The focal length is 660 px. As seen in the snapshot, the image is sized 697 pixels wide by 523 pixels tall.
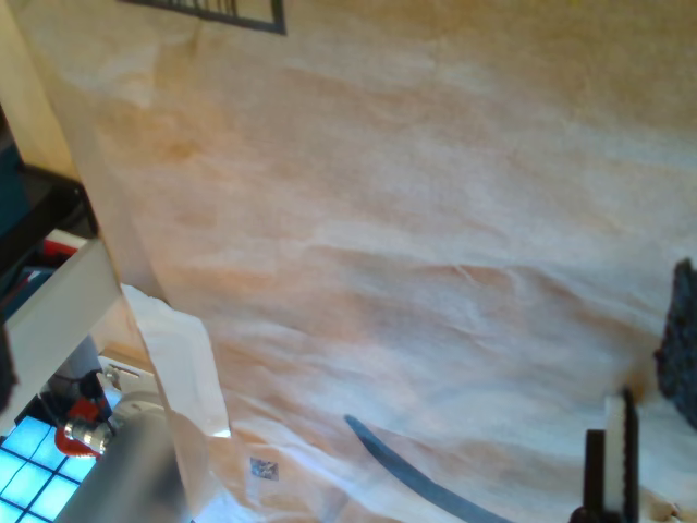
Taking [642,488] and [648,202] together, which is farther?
[642,488]

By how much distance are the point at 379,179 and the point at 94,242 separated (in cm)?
28.9

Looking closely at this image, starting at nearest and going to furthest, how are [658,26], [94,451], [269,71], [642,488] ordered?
[658,26] → [269,71] → [642,488] → [94,451]

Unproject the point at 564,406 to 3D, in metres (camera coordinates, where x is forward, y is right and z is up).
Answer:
(0.276, 0.090, -0.058)

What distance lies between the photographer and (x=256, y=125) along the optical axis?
22.6cm

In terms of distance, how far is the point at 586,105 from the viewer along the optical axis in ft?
0.580

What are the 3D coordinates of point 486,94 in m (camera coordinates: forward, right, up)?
(0.185, 0.039, 0.048)

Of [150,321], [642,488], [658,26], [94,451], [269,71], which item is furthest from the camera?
[94,451]

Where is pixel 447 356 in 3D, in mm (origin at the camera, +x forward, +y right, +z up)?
(282, 43, -39)

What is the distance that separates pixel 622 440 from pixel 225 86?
7.65 inches

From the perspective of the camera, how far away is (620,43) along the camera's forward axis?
0.533ft

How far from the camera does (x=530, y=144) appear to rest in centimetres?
19.2

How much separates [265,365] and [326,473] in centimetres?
9.4

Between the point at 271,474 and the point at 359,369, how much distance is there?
154 millimetres

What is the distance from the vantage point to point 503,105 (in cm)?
18.6

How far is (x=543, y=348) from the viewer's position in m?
0.255

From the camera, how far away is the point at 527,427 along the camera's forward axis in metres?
0.296

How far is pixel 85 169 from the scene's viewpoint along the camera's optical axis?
11.11 inches

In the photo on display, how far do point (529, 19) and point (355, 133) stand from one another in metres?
0.066

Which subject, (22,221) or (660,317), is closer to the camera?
(660,317)

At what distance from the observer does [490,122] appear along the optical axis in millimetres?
191

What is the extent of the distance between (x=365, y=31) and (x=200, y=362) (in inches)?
9.58
